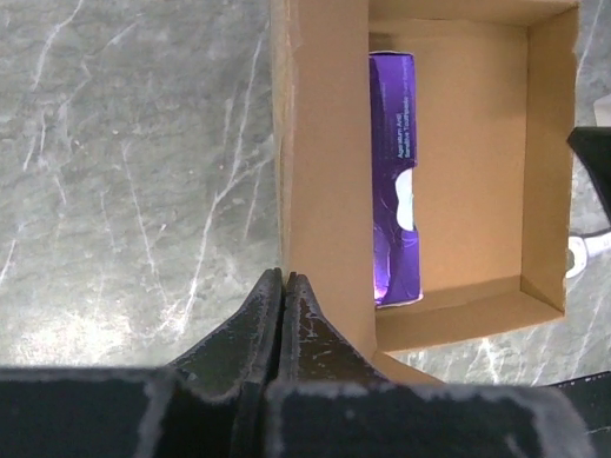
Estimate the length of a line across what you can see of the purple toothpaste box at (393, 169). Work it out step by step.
Real size ~ 18.7 cm
Edge pixels: (390, 51), (398, 303)
Size in pixels = sqrt((398 - 390)**2 + (303 - 51)**2) = 252 px
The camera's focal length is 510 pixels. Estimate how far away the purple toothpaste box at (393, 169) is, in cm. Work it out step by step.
Depth = focal length * real size / size in pixels = 510 * 18.7 / 252 = 37.8 cm
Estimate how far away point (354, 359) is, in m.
0.084
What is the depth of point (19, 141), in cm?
34.3
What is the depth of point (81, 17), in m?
0.342
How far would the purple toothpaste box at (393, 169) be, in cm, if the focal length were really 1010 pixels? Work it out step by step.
Depth = focal length * real size / size in pixels = 1010 * 18.7 / 252 = 74.9 cm
